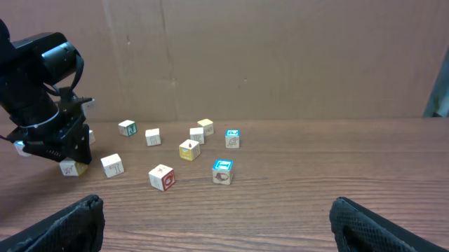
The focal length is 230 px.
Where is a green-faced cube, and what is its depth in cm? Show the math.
Pixel: (127, 126)
Opposite edges: (120, 132), (135, 124)
Size in the image = sqrt((135 - 120)^2 + (132 - 124)^2) = 17 px
Physical size ≈ 4.3 cm
Depth = focal length * physical size / size in the image = 230 * 4.3 / 17 = 58.2 cm
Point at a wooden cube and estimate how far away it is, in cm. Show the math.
Pixel: (161, 174)
Opposite edges: (151, 185), (173, 169)
Size in the image = sqrt((173 - 151)^2 + (185 - 169)^2) = 27 px
Physical size ≈ 4.6 cm
Depth = focal length * physical size / size in the image = 230 * 4.6 / 27 = 39.2 cm
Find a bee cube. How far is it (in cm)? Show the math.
Pixel: (222, 169)
Opposite edges: (222, 159), (222, 183)
Size in the image = 183 - 159 = 24 px
Physical size ≈ 4.1 cm
Depth = focal length * physical size / size in the image = 230 * 4.1 / 24 = 39.3 cm
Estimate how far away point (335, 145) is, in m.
0.489
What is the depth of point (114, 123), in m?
0.659
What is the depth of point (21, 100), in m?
0.319
